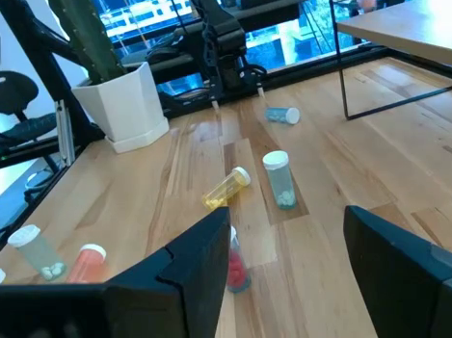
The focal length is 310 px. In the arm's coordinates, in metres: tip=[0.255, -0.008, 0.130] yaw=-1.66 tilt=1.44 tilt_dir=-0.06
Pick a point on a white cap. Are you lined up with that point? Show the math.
White cap: at (28, 232)
Spot straight below the gripper: below the picture
Offset right in the picture ≈ -0.280 m
Offset up in the picture ≈ 0.161 m
Picture right, in the arm's axes = (cos(yaw), sin(yaw)) = (cos(-1.66), sin(-1.66)) = (-0.089, -0.996)
Picture up, in the arm's axes = (-sin(yaw), cos(yaw)) = (0.996, -0.089)
Move = offset right × picture right + offset up × picture up = -0.280 × (-0.089, -0.996) + 0.161 × (0.996, -0.089) = (0.185, 0.265) m
New position = tip + move = (0.255, -0.008) + (0.185, 0.265) = (0.440, 0.257) m
Distance to move = √(0.185² + 0.265²) = 0.323 m
Lined up (within 0.02 m)? 0.323 ≥ 0.02, so no
